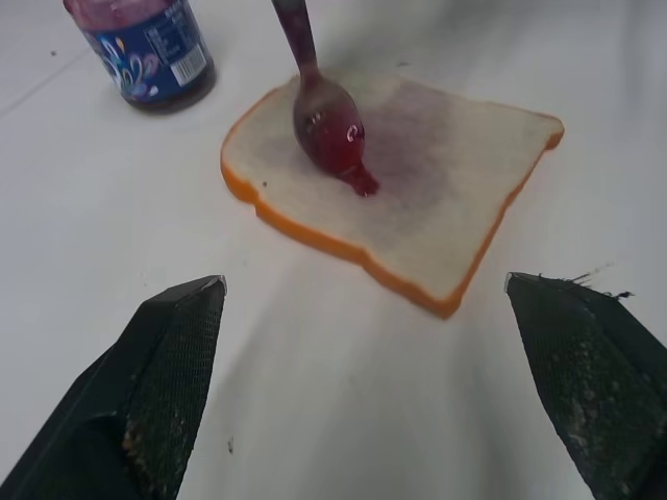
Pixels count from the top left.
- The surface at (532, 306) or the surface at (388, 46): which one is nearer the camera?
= surface at (532, 306)
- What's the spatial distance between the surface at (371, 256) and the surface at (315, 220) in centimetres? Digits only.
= 2.9
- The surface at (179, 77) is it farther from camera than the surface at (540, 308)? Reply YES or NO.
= YES
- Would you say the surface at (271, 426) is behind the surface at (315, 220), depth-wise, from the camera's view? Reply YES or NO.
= NO
